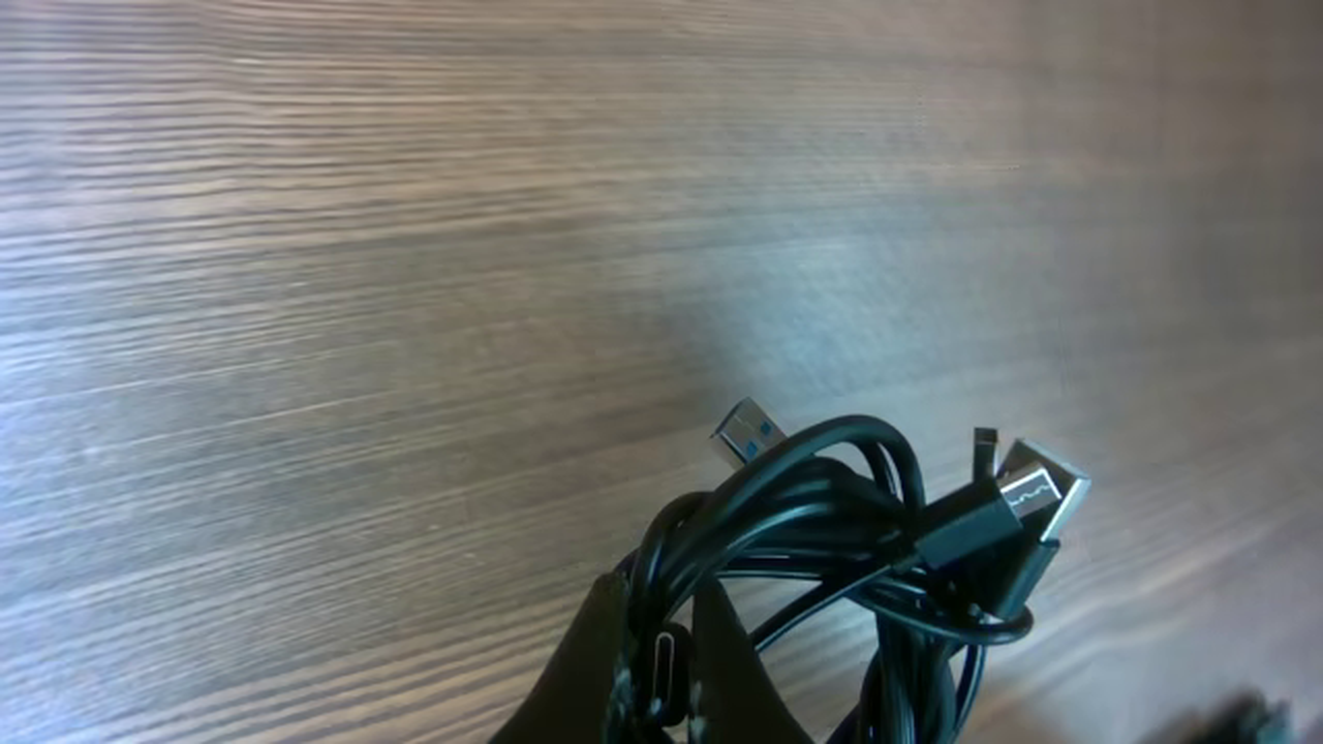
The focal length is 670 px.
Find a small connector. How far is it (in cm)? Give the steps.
Position in the image: (747, 435)
Endpoints: (719, 453), (768, 415)
Span in the image = √((768 − 719)² + (453 − 415)²) = 62 px
Real span ≈ 1.1 cm
Depth = focal length × real span / span in the image = 670 × 1.1 / 62 = 11.9 cm
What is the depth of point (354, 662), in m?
0.200
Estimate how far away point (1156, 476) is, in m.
0.380
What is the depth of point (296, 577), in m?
0.191
